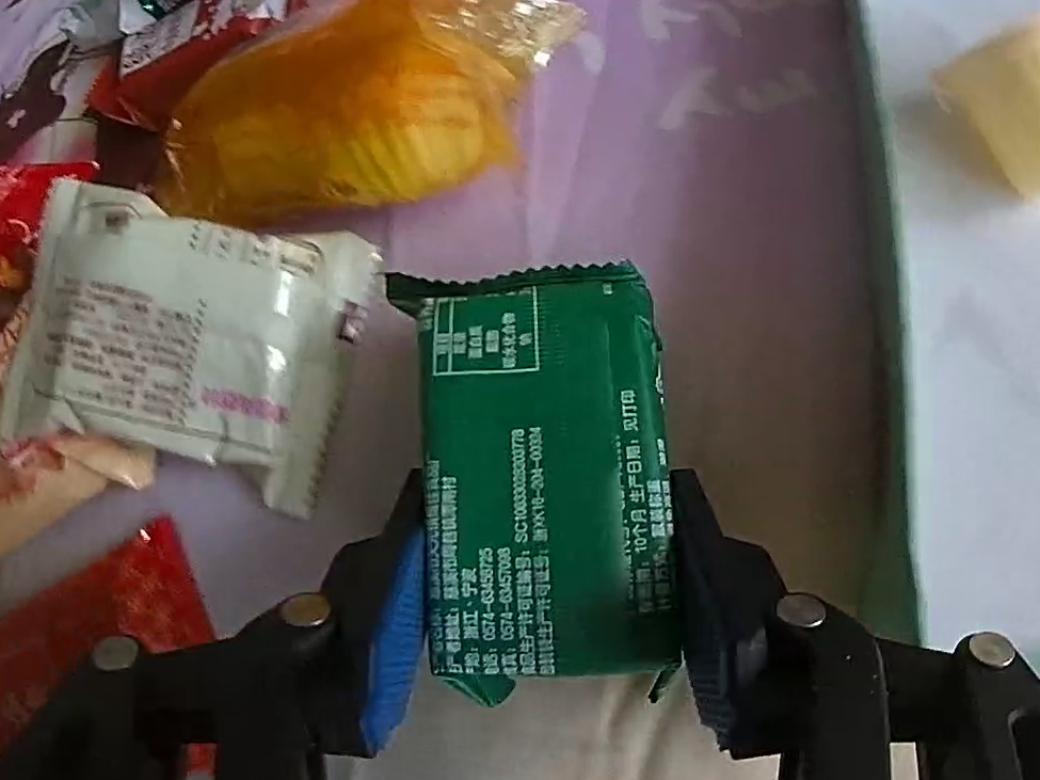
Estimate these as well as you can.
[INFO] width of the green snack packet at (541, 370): 4cm
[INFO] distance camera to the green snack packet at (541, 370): 11cm
